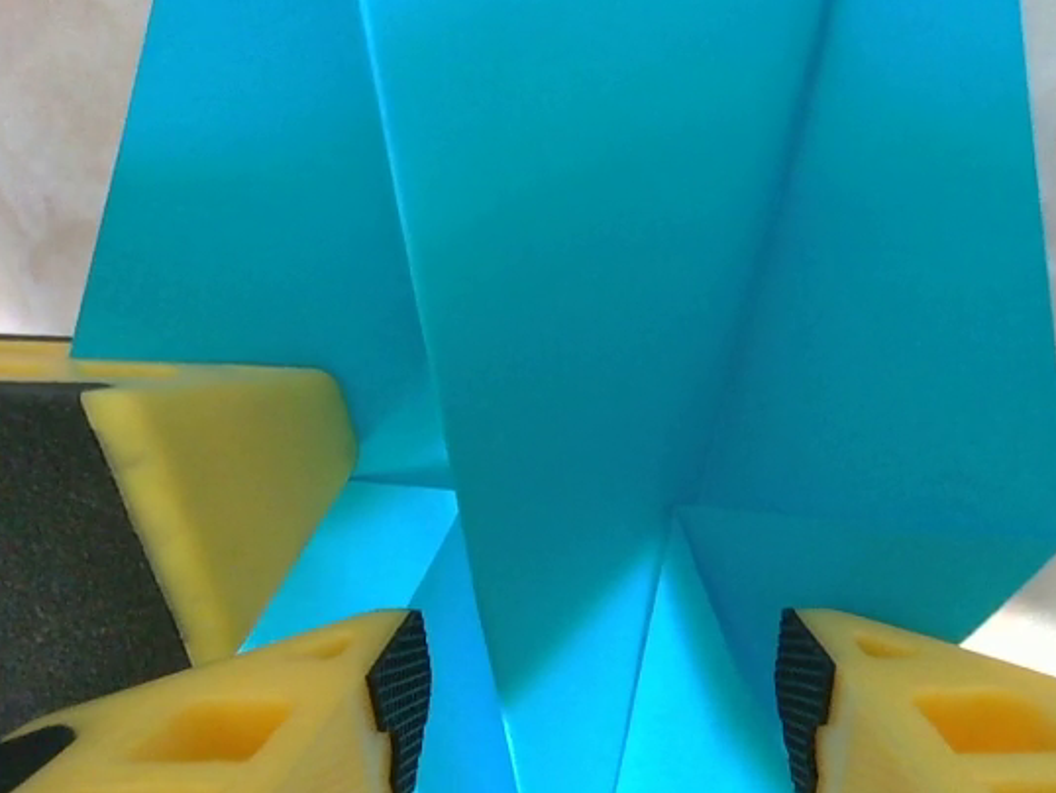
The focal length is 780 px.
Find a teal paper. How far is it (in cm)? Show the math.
Location: (631, 177)
Edge pixels: (77, 345), (1053, 345)
Span in the image = 1053 - 77 = 976 px
Real span: about 11.6 cm
Depth = focal length * real span / span in the image = 780 * 11.6 / 976 = 9.3 cm
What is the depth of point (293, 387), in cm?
10.2
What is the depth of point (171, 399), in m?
0.08
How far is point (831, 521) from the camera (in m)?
0.09
